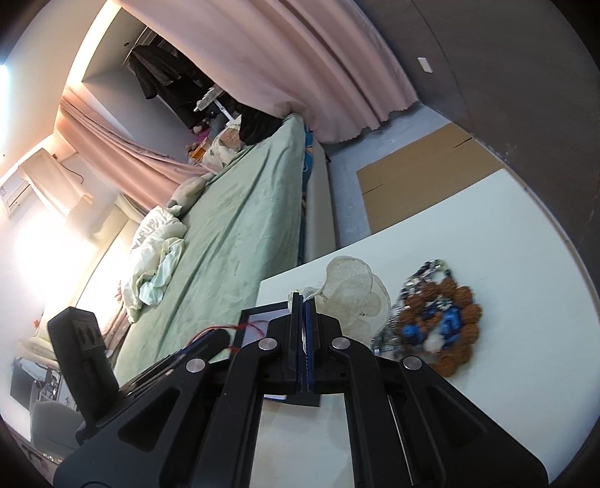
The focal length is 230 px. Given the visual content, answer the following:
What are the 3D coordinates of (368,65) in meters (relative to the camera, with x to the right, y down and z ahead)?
(0.427, -1.097, 1.100)

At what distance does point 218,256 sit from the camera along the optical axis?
0.643 m

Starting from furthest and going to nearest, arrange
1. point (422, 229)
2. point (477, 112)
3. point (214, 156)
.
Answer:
point (214, 156)
point (477, 112)
point (422, 229)

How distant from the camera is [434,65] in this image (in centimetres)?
71.4

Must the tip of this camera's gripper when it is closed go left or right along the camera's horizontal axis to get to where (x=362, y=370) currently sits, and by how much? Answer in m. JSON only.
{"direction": "right", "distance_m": 0.018}

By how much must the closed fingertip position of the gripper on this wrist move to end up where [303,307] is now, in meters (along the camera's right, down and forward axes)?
(0.001, -0.004, -0.019)

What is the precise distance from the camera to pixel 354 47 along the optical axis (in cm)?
101.9

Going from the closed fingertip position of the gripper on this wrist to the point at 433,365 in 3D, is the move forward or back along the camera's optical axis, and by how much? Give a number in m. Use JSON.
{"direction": "forward", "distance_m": 0.027}

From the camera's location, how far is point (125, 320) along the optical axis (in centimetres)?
102.8

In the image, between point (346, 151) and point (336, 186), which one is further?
point (346, 151)

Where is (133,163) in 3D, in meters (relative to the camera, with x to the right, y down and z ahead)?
(-1.584, -0.731, 1.672)

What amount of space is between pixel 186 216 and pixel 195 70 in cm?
158.5

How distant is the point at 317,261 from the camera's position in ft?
1.189

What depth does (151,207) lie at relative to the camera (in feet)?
6.683

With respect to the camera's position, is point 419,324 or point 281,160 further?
point 281,160

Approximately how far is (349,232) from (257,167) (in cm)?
51.9

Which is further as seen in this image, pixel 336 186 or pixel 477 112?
pixel 336 186

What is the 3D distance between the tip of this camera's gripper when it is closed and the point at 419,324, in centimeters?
12.3

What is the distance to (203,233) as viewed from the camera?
928mm

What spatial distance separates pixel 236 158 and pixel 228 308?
1296 millimetres

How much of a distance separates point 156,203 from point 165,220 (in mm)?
892

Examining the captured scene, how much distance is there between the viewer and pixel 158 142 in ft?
5.946

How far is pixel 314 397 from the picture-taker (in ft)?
0.693

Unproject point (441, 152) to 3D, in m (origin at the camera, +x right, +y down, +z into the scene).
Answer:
(0.697, -0.436, 0.927)

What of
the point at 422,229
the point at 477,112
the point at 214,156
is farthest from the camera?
the point at 214,156

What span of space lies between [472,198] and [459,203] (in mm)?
20

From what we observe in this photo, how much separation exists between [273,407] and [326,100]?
5.110 ft
